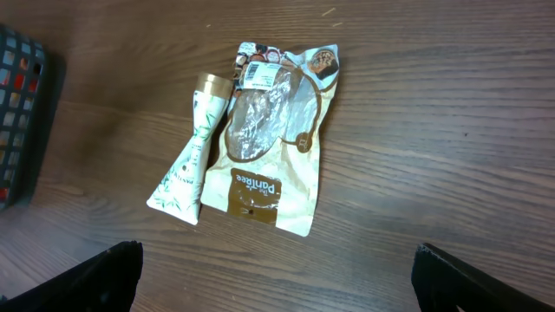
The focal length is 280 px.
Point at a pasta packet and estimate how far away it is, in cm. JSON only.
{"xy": [261, 181], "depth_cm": 35.0}
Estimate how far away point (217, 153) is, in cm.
39.2
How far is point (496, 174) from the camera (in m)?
0.273
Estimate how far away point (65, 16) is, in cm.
62.1
